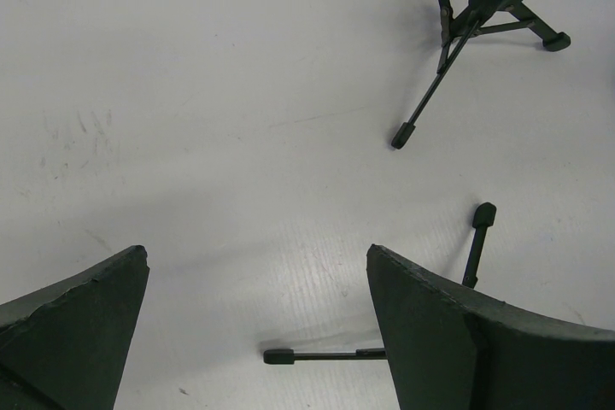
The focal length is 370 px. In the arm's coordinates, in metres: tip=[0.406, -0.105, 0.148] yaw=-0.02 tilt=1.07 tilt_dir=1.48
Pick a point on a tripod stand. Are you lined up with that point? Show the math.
Tripod stand: at (462, 27)
Where the gripper would land if it went straight down: (239, 266)
Offset right in the image ≈ 0.168 m
Offset up in the image ≈ 0.185 m
Image right, in the arm's axes = (cos(yaw), sin(yaw)) = (cos(-0.02), sin(-0.02)) = (1.000, -0.020)
Image up, in the arm's axes = (-sin(yaw), cos(yaw)) = (0.020, 1.000)
Move = offset right × image right + offset up × image up = 0.168 × (1.000, -0.020) + 0.185 × (0.020, 1.000) = (0.172, 0.182) m
Target = tip + move = (0.406, -0.105) + (0.172, 0.182) = (0.578, 0.077) m
Distance to move = √(0.172² + 0.182²) = 0.250 m
Lined up (within 0.02 m)? 0.250 ≥ 0.02, so no
